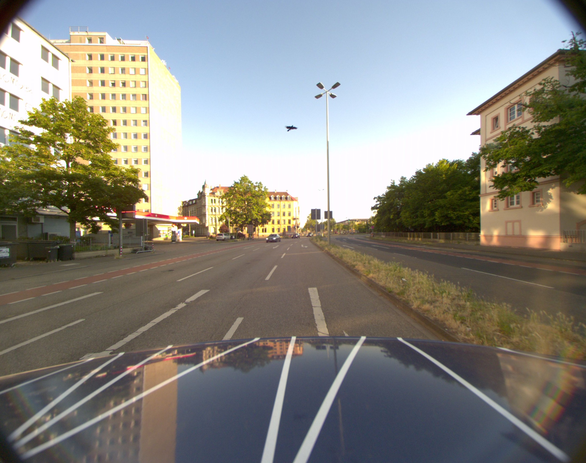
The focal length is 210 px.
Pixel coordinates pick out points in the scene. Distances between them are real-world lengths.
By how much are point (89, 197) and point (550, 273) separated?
86.8 ft

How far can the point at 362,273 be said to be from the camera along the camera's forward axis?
6998 millimetres

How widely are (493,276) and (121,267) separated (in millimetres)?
17737

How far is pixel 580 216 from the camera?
13.5 metres

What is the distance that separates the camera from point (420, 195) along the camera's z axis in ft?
89.8

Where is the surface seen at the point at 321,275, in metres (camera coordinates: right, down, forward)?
(1.06, 1.58, 7.92)

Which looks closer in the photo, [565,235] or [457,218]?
[565,235]

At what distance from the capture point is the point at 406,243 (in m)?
27.6

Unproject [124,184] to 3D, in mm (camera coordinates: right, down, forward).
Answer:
(-12668, -3679, 15408)

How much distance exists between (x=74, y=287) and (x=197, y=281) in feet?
13.7

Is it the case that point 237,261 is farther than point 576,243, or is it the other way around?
point 576,243

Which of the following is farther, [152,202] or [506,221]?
[152,202]

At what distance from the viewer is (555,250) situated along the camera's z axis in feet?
45.0

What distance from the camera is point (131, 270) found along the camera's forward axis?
34.3ft

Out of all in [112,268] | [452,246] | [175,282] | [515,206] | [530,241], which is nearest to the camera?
[175,282]

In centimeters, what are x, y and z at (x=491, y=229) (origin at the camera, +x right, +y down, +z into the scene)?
(1763, -40, 1841)

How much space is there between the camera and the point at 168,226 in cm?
5005

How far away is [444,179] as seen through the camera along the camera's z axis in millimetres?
27036

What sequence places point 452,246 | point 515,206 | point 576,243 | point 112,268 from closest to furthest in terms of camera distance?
point 112,268 → point 576,243 → point 515,206 → point 452,246

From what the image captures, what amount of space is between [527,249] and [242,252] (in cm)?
2217

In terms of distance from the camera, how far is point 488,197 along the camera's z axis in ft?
61.1

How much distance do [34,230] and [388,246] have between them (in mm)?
31816

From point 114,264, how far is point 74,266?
5.80 ft
